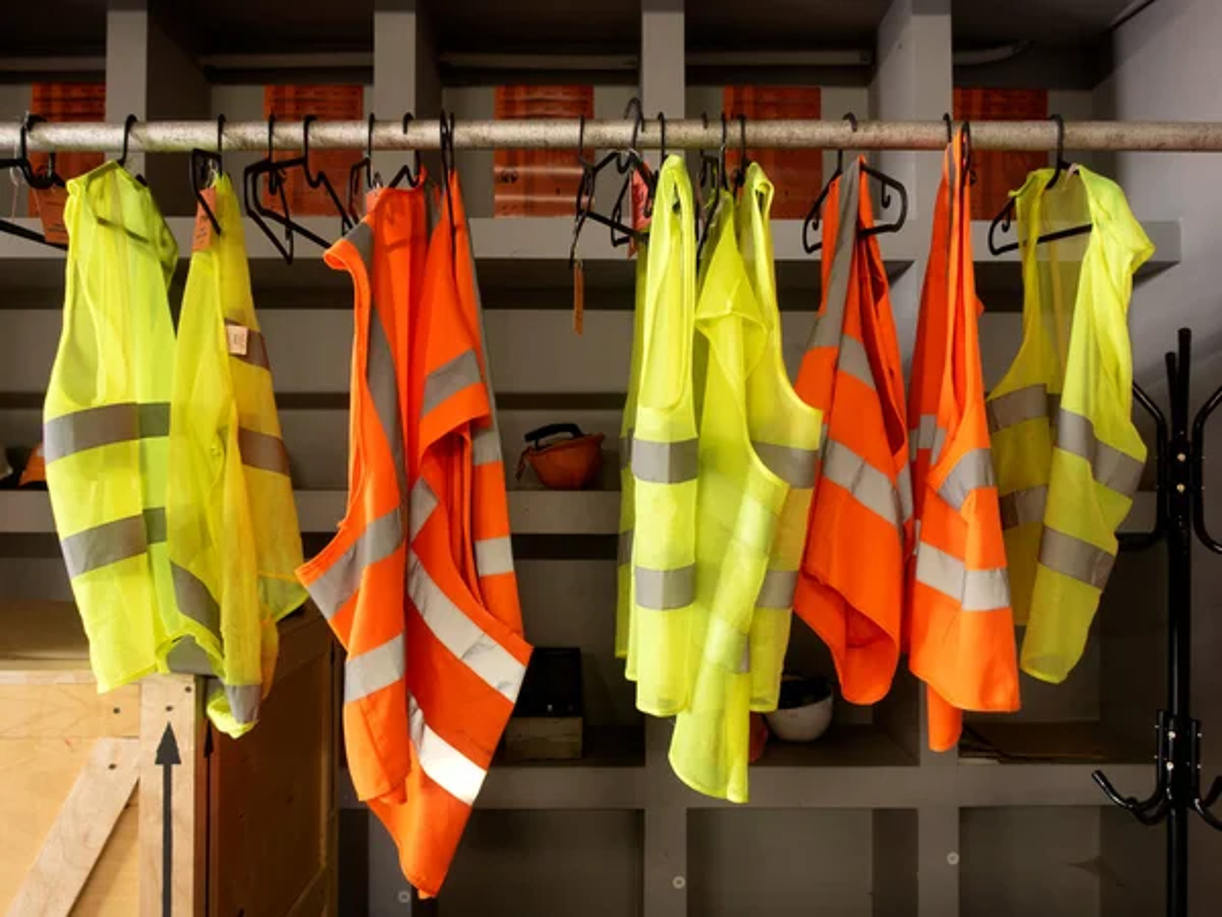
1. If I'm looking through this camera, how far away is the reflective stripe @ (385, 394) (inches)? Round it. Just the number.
45
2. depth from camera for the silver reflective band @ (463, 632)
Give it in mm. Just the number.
1180
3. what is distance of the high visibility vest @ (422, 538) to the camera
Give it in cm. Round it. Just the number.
118
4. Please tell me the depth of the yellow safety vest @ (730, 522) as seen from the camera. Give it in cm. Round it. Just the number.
117
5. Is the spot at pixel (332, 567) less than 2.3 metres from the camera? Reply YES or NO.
YES.
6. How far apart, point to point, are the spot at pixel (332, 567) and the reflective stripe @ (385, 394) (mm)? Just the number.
194
